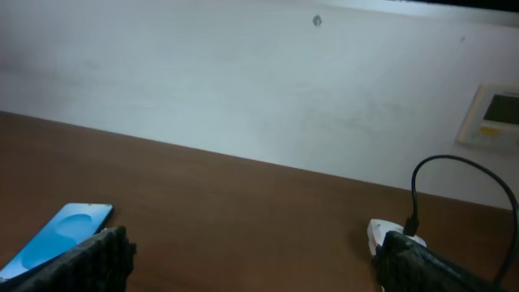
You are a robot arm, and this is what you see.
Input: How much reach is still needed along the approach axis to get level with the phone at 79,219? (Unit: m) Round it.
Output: 0.24 m ahead.
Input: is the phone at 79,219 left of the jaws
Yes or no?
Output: Yes.
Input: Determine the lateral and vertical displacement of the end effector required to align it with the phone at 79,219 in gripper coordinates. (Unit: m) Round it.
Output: Shift 0.27 m to the left and 0.19 m down.
